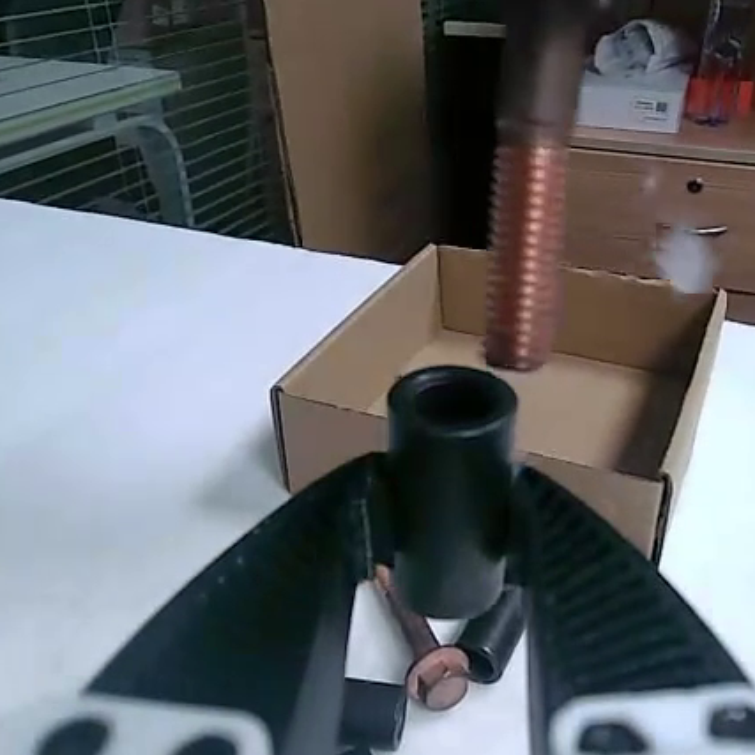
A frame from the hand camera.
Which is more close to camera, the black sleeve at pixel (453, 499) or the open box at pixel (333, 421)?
The black sleeve is closer to the camera.

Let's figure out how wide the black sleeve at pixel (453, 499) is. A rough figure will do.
Somewhere near 2 cm.

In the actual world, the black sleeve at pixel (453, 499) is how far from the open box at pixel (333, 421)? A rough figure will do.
roughly 19 cm

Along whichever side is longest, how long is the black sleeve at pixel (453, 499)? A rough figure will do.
Maybe 4 cm.

